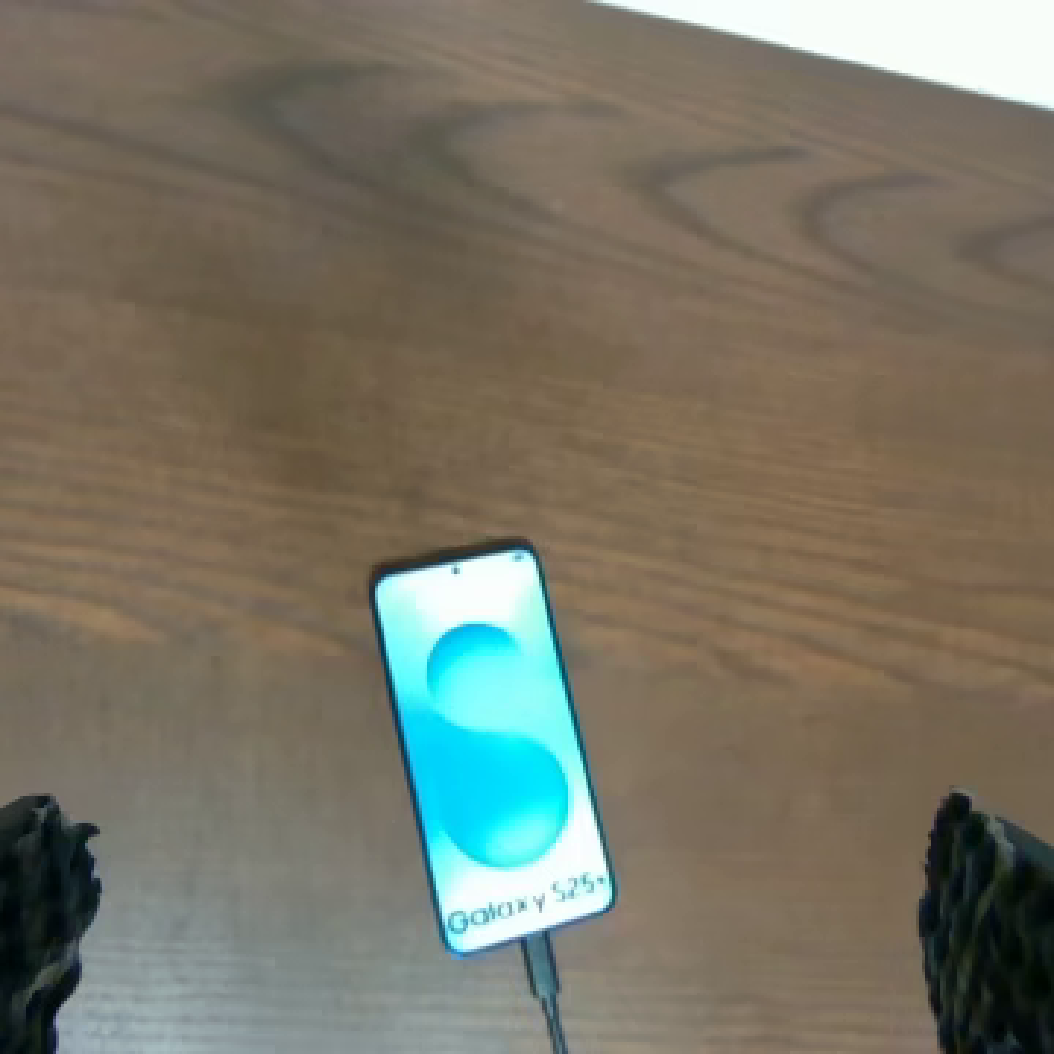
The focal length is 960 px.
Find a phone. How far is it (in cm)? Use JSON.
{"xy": [519, 865], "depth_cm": 38.8}
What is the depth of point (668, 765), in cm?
42.3
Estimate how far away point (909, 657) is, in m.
0.47
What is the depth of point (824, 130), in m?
0.52
